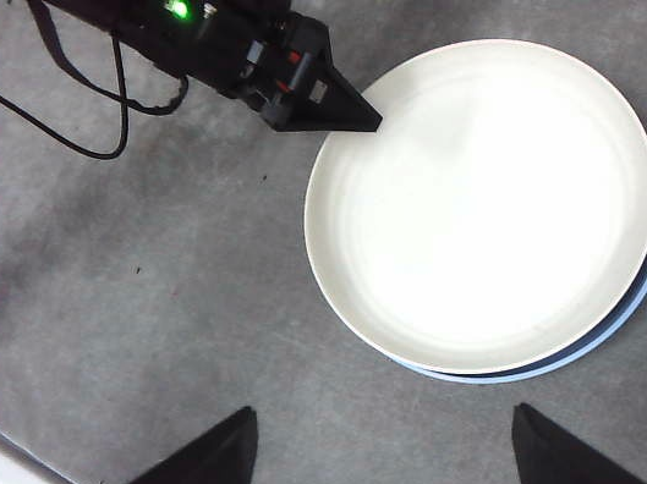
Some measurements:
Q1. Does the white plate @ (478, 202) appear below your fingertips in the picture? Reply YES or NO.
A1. NO

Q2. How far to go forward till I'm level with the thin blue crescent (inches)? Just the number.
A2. 6.9

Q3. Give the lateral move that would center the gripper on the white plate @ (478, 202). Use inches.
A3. right 2.4

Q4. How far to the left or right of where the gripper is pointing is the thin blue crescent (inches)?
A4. right 5.5

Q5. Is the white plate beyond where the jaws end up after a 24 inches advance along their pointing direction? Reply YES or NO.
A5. NO

